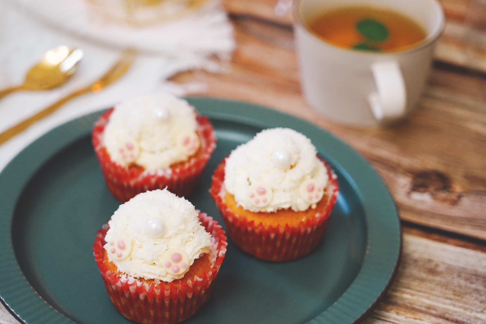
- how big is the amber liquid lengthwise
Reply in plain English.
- The longest measurement of the amber liquid is around 8 cm.
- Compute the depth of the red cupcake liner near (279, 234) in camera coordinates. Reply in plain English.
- The camera is separated from the red cupcake liner near (279, 234) by 40 cm.
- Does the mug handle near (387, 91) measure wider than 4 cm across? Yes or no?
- no
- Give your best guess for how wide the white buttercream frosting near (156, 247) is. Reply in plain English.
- The physical width of the white buttercream frosting near (156, 247) comes out to 5 cm.
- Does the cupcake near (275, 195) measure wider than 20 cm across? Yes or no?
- no
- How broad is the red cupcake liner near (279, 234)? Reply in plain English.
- The red cupcake liner near (279, 234) measures 6 cm across.
